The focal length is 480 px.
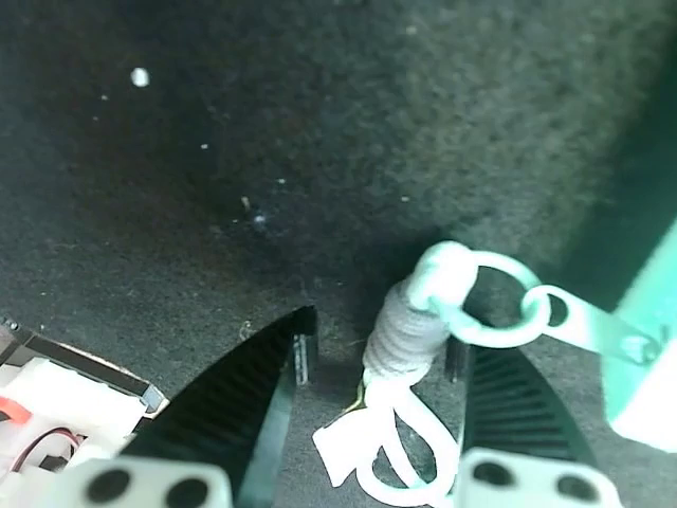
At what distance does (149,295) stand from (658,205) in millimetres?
144

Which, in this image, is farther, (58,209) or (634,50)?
(58,209)

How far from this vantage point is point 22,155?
127 mm

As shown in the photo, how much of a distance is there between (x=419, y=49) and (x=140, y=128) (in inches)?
2.66

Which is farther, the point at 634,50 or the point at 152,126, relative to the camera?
the point at 152,126

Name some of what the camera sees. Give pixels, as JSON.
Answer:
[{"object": "white knotted zipper cord", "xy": [407, 329]}, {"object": "ring", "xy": [496, 311]}]

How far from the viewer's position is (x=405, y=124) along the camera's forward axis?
92 millimetres

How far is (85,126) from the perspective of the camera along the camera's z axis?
0.116m

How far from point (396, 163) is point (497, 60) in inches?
1.08

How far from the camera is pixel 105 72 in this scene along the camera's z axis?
0.339 ft

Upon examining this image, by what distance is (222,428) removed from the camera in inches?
3.48

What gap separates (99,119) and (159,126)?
0.053 ft

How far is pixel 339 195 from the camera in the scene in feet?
0.355

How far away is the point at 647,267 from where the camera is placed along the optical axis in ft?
0.318

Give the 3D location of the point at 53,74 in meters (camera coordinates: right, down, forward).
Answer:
(-0.067, -0.041, 0.108)

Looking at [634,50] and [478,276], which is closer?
[634,50]

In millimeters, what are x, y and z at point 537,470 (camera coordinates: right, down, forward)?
(30, 35, 78)

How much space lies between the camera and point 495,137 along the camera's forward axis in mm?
89
